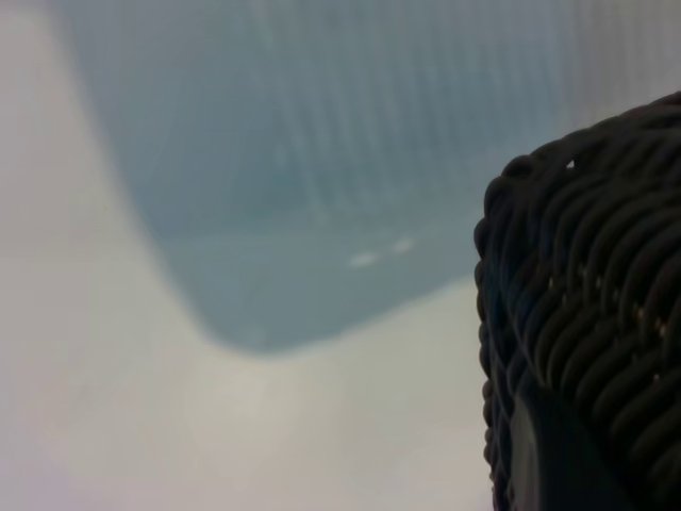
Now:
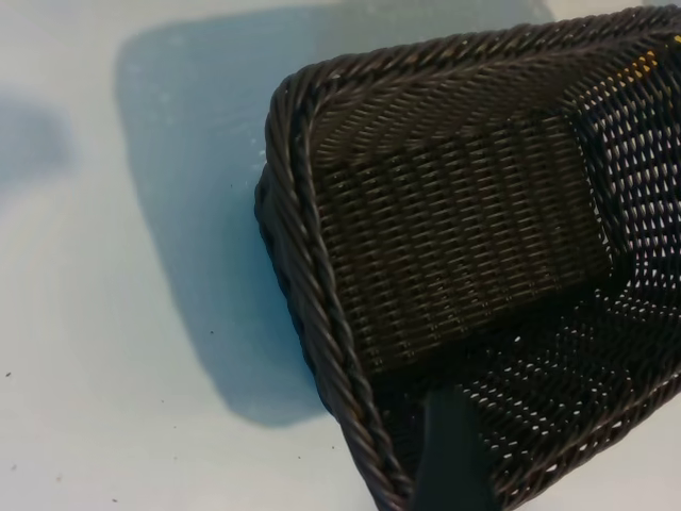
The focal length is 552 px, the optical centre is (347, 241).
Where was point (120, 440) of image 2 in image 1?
[383, 454]
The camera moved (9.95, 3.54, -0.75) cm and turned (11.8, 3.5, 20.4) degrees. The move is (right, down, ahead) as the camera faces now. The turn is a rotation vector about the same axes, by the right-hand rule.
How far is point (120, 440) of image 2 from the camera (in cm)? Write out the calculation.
Match in image 1: (383, 454)
Lens distortion: small
With the camera's turn undone = (383, 454) rotated by (-11.8, -3.5, -20.4) degrees = (452, 570)
Parallax in x = 452 - 120 = 332 px
Pixels from centre = 452 - 347 = 105 px
Depth = (focal length · move right - pixels from centre · move ahead) / parallax = (552 · 9.95 - 105 · (-0.75)) / 332 = (5492.4 - (-78.75)) / 332 = 5571.15 / 332 = 16.8 cm
